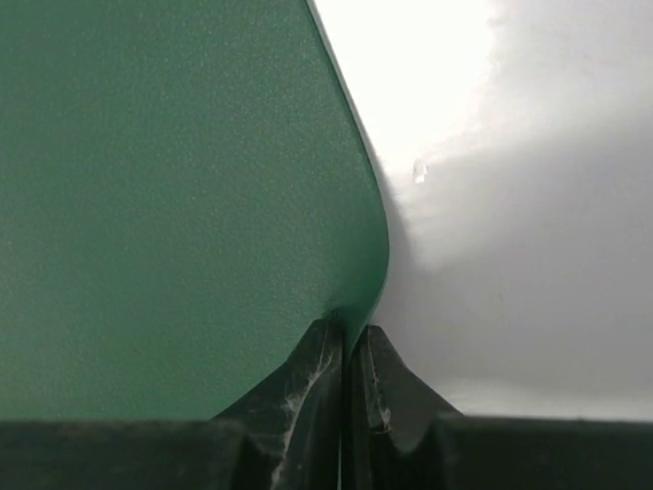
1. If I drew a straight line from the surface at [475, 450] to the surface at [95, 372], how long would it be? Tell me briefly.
Roughly 167 millimetres.
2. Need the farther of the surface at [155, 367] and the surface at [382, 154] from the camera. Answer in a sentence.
The surface at [155, 367] is deeper.
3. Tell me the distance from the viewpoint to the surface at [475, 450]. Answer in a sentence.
The depth is 31 millimetres.
